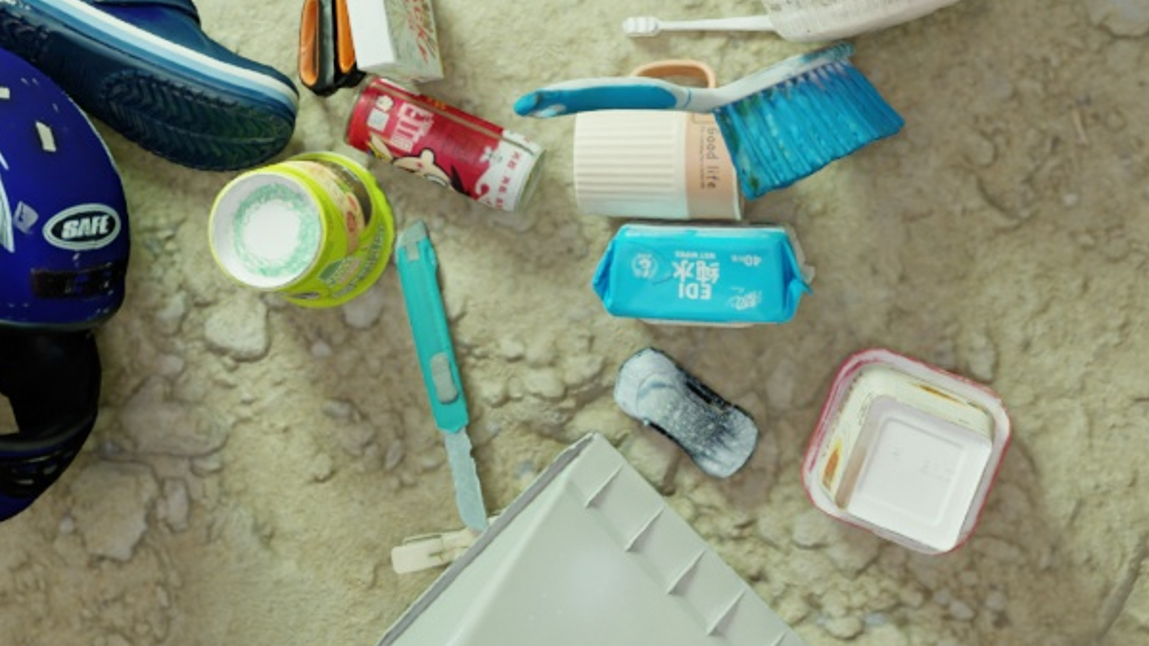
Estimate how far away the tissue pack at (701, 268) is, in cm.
115.2
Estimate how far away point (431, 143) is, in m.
1.19
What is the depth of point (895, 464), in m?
1.05
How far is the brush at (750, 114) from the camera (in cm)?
106.8
